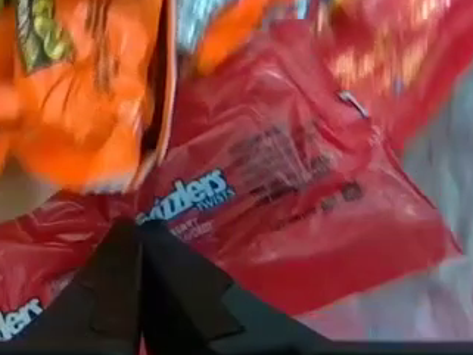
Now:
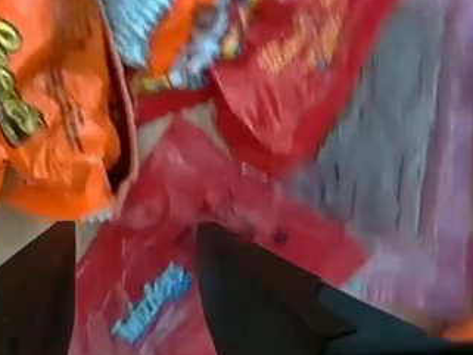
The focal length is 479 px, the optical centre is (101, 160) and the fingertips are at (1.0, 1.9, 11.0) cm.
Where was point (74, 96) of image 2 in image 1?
[114, 44]
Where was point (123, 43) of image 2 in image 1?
[179, 13]
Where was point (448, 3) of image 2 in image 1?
out of view
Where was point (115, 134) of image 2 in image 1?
[151, 100]
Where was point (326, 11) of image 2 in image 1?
[414, 32]
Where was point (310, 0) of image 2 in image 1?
[399, 17]
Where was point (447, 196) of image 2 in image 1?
out of view
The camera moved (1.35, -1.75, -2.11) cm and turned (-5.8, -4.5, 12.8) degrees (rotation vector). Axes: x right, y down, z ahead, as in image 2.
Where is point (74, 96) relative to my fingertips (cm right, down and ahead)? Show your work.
Same point in image 1: (114, 44)
Lens distortion: small
Without the rotation = (114, 44) rotated by (5.8, 4.5, -12.8) degrees = (120, -13)
Disparity in y = -13 - 96 = -109 px
Pixels from centre = -13 - 160 = -173 px
Depth = (focal length * move down - pixels from centre * move ahead) / disparity = (479 * (-1.75) - (-173) * (-2.11)) / (-109) = (-838.25 - 365.03) / (-109) = -1203.28 / (-109) = 11.0 cm
Right of the camera = (x - centre x) * depth / focal length = (74 - 101) * 11.0 / 479 = -0.6 cm
Down from the camera = (y - centre y) * depth / focal length = (96 - 160) * 11.0 / 479 = -1.5 cm
From the fingertips = (right, down, depth) - fingertips = (-0.6, -1.5, 11.0) - (1.0, 1.9, 11.0) = (-1.6, -3.4, 0.0) cm
Would the fingertips close on that exact spot? no
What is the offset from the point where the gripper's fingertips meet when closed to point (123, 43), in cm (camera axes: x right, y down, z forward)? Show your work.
Same point in image 1: (179, 13)
Lens distortion: small
Without the rotation = (179, 13) rotated by (5.8, 4.5, -12.8) degrees = (180, -63)
Disparity in y = -63 - 43 = -106 px
Pixels from centre = -63 - 160 = -223 px
Depth = (focal length * move down - pixels from centre * move ahead) / disparity = (479 * (-1.75) - (-223) * (-2.11)) / (-106) = (-838.25 - 470.53) / (-106) = -1308.78 / (-106) = 12.3 cm
Right of the camera = (x - centre x) * depth / focal length = (123 - 101) * 12.3 / 479 = 0.6 cm
Down from the camera = (y - centre y) * depth / focal length = (43 - 160) * 12.3 / 479 = -3.0 cm
From the fingertips = (right, down, depth) - fingertips = (0.6, -3.0, 12.3) - (1.0, 1.9, 11.0) = (-0.4, -4.9, 1.3) cm
Would the fingertips close on that exact spot? no
